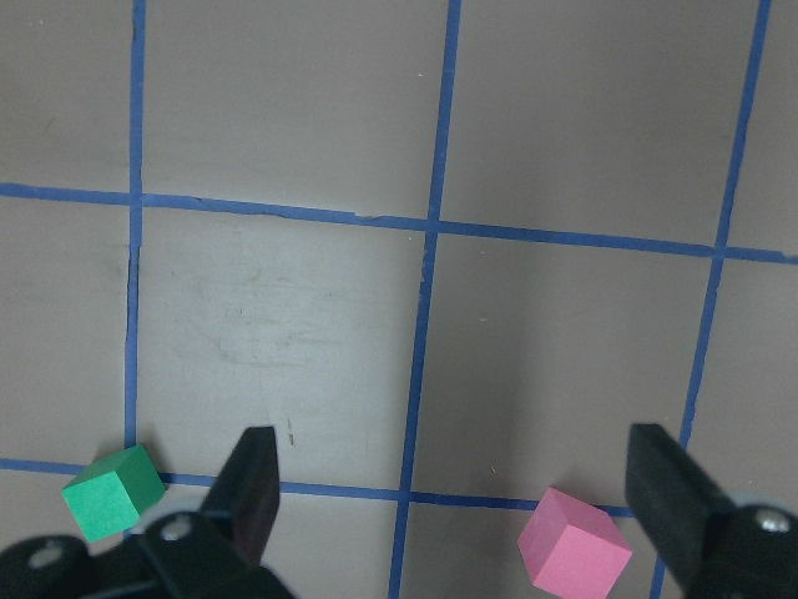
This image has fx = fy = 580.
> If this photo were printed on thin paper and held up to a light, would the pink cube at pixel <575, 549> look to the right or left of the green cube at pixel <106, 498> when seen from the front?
Right.
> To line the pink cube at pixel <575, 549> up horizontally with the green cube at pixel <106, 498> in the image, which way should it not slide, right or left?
Right.
